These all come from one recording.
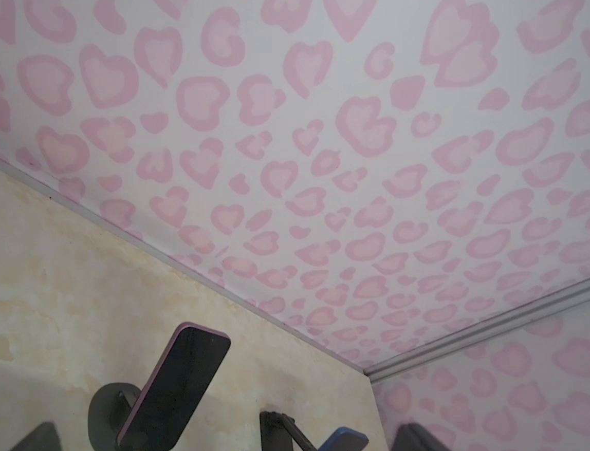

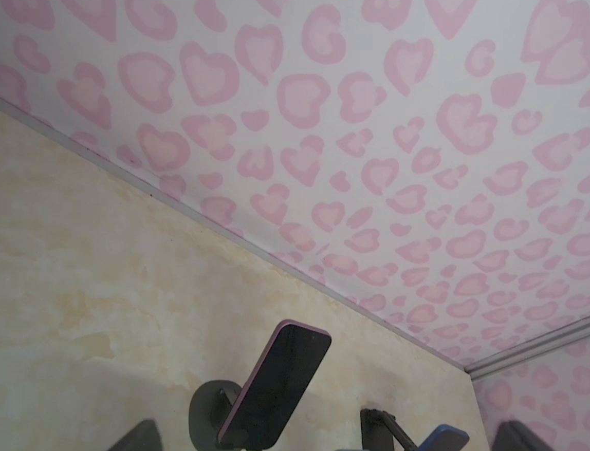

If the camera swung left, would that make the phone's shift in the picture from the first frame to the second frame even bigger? yes
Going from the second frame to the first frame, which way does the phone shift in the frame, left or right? left
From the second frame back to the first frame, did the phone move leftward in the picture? yes
